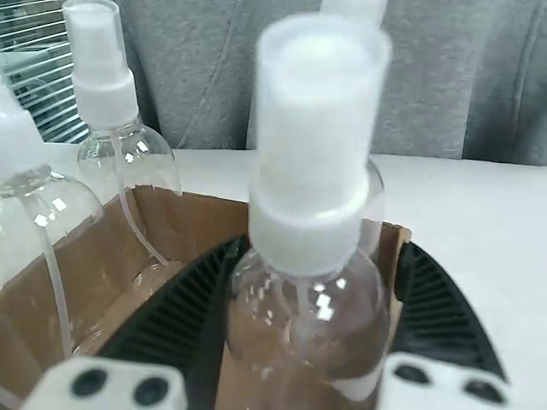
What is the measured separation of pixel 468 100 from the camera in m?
0.282

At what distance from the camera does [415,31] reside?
27.0cm

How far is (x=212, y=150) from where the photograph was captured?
38.9 centimetres

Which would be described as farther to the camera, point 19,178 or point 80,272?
point 80,272

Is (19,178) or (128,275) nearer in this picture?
(19,178)

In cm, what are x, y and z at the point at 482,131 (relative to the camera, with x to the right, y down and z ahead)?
(16.8, -6.1, 32.0)

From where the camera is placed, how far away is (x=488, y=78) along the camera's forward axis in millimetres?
287

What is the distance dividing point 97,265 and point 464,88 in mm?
264

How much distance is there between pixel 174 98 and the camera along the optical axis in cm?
35.0

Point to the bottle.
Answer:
(303,316)

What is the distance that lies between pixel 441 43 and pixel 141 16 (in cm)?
23.9

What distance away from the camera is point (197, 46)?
1.049 ft

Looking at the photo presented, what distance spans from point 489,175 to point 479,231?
87 millimetres

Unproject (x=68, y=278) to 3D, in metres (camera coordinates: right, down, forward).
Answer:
(-0.096, 0.034, 0.177)

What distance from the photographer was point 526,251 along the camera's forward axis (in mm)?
261

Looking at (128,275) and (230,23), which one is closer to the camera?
(128,275)

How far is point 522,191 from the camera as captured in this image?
32.2 cm

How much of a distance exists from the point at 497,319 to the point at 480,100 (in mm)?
172
